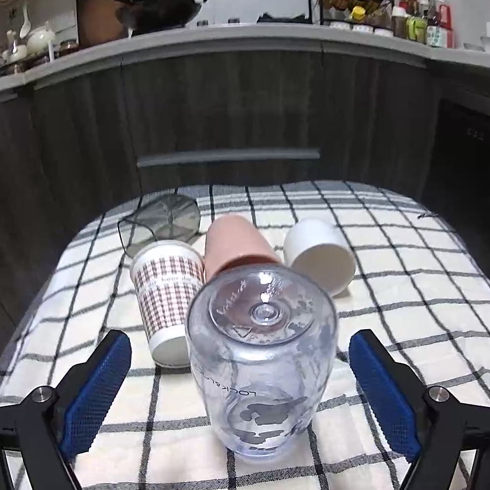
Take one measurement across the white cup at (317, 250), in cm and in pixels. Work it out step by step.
Real span ≈ 8.0 cm
Edge pixels: (289, 230), (353, 275)
Span in the image = √((353 − 289)² + (275 − 230)²) = 78 px
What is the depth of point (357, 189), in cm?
51.0
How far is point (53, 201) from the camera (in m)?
0.994
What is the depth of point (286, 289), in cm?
13.0
